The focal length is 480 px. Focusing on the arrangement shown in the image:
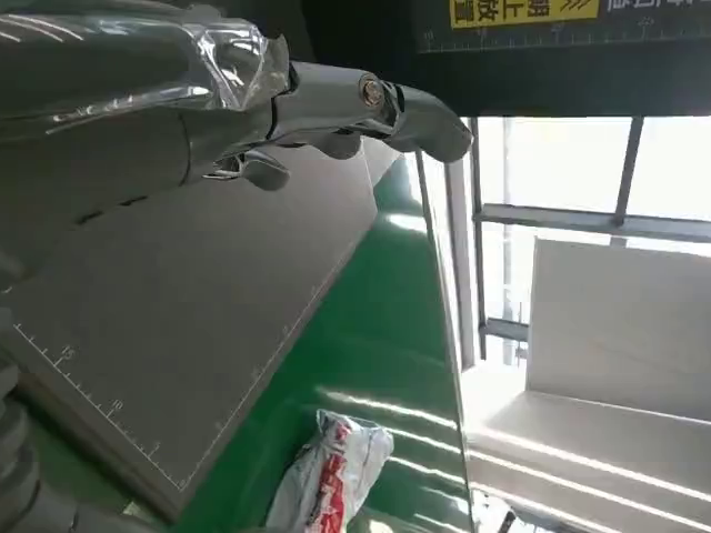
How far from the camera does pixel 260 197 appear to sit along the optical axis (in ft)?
1.219

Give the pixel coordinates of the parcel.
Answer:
(337,472)

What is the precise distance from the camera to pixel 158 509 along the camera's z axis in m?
0.288

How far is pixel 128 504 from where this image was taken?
0.279m

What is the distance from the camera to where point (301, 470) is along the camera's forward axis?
0.457 meters
